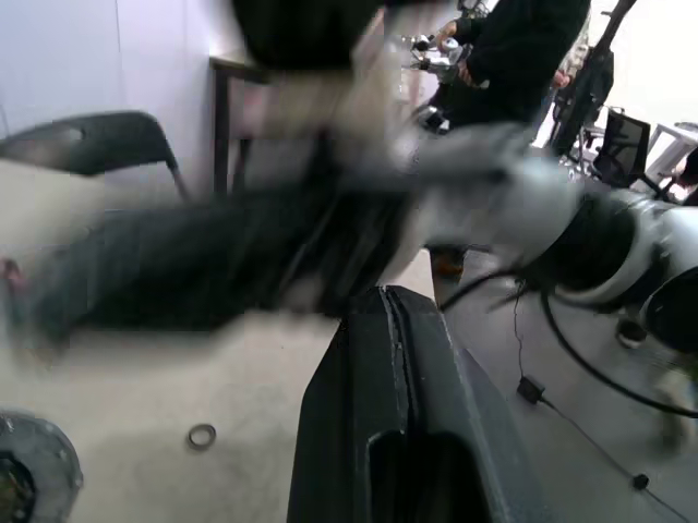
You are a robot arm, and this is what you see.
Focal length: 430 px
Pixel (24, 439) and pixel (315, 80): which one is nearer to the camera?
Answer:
pixel (315, 80)
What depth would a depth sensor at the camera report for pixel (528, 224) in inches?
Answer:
8.0
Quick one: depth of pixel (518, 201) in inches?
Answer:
7.8
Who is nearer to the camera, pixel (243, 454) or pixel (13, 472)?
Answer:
pixel (13, 472)
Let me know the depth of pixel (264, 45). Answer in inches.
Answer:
4.3
